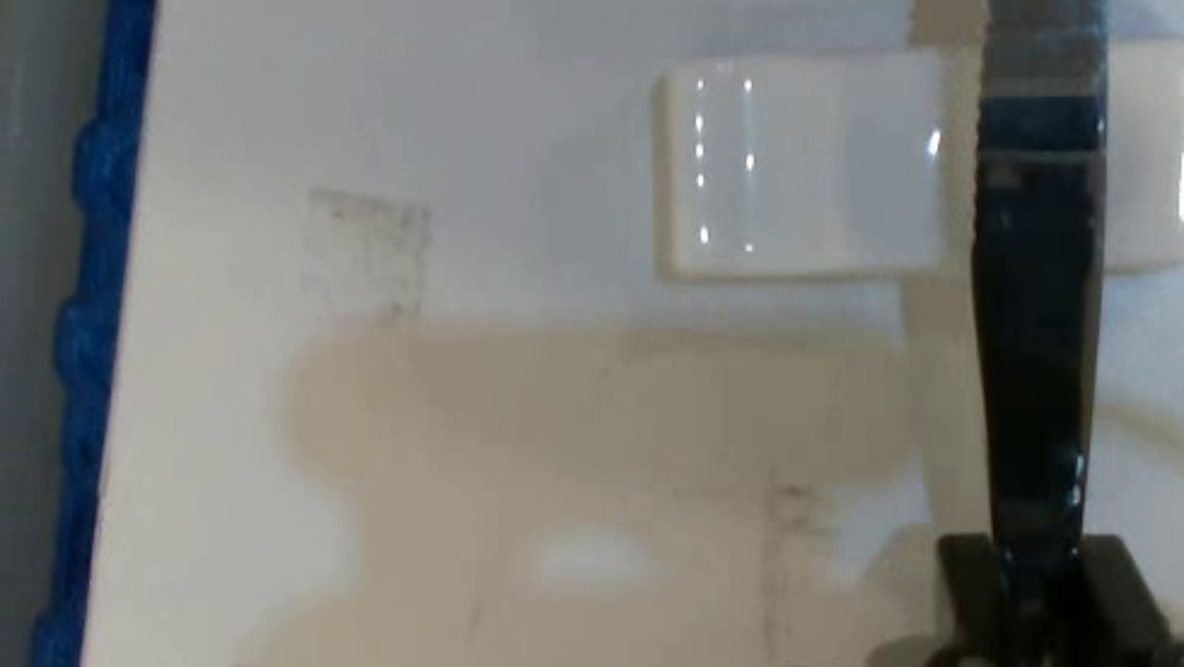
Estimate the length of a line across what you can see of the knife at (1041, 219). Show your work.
Actual span ~ 1.4 cm
Endpoints: (974, 216), (1104, 222)
Span in the image = sqrt((1104 - 974)**2 + (222 - 216)**2) = 130 px
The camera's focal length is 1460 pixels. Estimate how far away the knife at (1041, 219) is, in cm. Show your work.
Distance = focal length * actual span / span in the image = 1460 * 1.4 / 130 = 15.7 cm
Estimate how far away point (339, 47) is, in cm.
22.3
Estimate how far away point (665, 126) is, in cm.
20.8
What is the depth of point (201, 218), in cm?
22.7
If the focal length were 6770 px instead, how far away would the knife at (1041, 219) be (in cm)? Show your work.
Distance = focal length * actual span / span in the image = 6770 * 1.4 / 130 = 72.9 cm
